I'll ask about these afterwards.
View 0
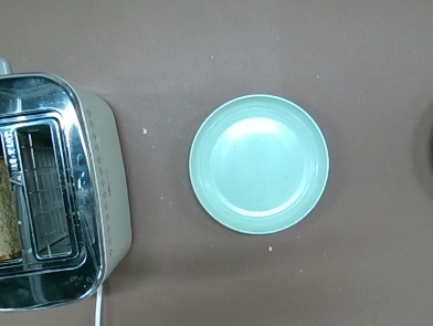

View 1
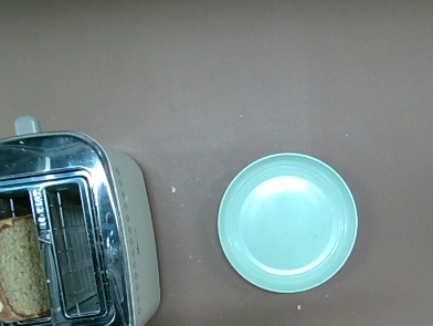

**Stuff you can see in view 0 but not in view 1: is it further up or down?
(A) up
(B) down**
(B) down

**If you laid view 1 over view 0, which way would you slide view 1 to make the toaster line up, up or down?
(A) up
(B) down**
(A) up

